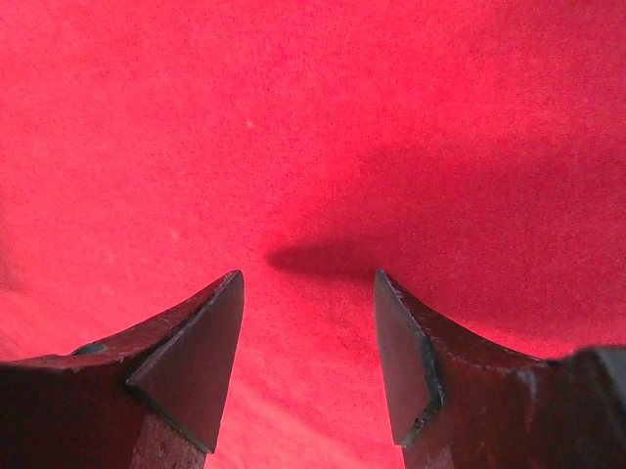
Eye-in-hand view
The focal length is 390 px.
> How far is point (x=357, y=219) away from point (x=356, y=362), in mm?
69 mm
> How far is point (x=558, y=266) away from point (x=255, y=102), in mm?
119 mm
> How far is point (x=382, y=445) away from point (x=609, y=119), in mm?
167 mm
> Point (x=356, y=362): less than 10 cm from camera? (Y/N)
N
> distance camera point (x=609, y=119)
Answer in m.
0.108 m
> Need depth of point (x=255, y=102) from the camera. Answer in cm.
13.7 cm
